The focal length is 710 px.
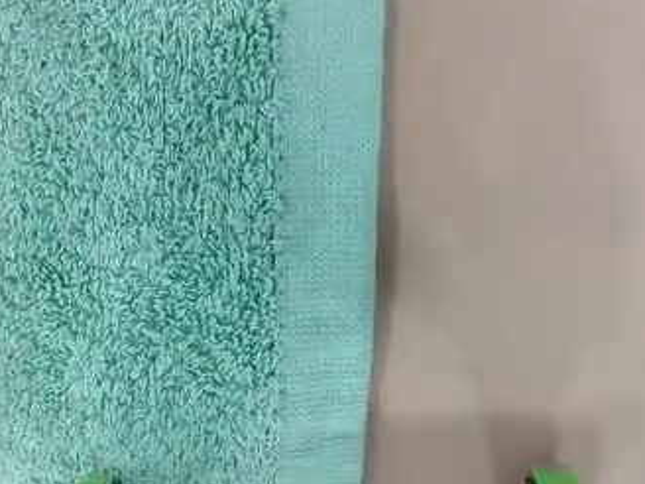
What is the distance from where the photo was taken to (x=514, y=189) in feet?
0.406

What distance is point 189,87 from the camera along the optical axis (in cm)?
12.1

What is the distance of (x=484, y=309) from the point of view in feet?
0.429

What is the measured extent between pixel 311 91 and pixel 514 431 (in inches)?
3.07

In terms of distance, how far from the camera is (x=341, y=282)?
0.130m

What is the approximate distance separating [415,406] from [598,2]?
0.083 metres

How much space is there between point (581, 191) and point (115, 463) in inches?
4.32

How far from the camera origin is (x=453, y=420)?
0.138 metres

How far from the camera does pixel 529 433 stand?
13.8 cm

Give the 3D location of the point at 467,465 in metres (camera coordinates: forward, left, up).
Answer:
(0.141, -0.030, -0.046)

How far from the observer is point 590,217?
0.125 meters

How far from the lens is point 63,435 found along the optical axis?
14.3 centimetres

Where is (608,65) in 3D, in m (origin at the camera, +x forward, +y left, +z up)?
(0.117, -0.050, 0.032)

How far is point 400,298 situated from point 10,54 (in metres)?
0.085

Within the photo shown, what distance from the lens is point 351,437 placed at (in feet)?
0.458

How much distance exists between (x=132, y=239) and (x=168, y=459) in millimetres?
48

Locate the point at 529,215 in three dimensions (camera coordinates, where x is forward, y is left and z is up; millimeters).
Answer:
(125, -37, 5)

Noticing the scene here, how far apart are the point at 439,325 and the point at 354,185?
3.1 cm
